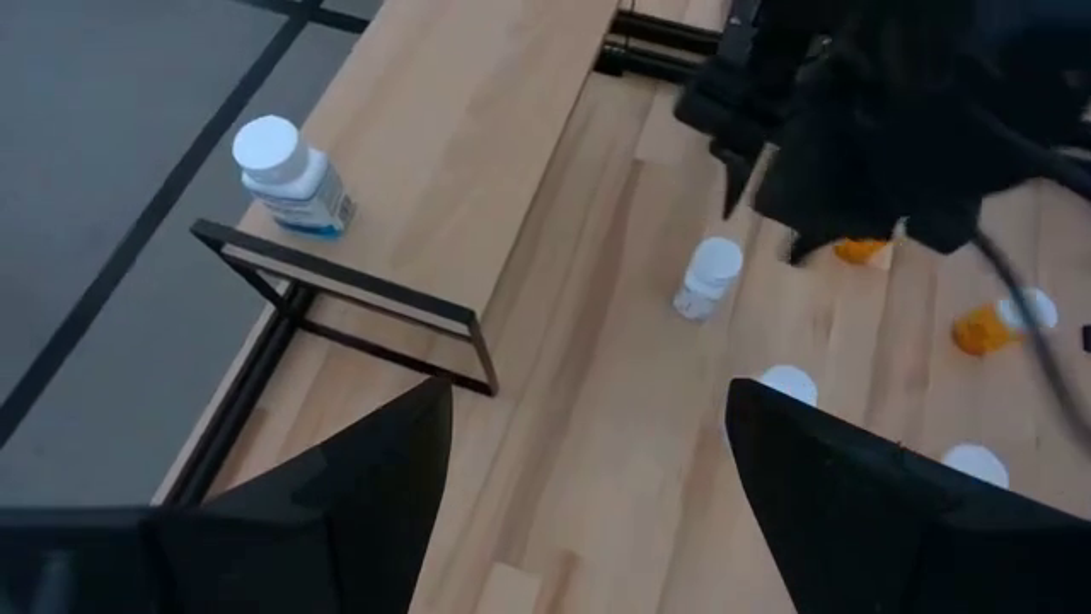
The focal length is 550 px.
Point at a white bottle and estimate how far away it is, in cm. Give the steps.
Position in the image: (290, 176)
Edges: (245, 127), (342, 232)
Apparent size = sqrt((342 - 245)^2 + (232 - 127)^2) = 143 px
True size: about 8.8 cm
Depth = focal length * true size / apparent size = 550 * 8.8 / 143 = 33.8 cm
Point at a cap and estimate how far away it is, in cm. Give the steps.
Position in the image: (270, 147)
Edges: (251, 121), (288, 180)
Apparent size = sqrt((288 - 251)^2 + (180 - 121)^2) = 70 px
True size: about 4.0 cm
Depth = focal length * true size / apparent size = 550 * 4.0 / 70 = 31.4 cm
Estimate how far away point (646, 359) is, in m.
0.513
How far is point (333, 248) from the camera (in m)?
0.388
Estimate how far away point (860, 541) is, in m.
0.070
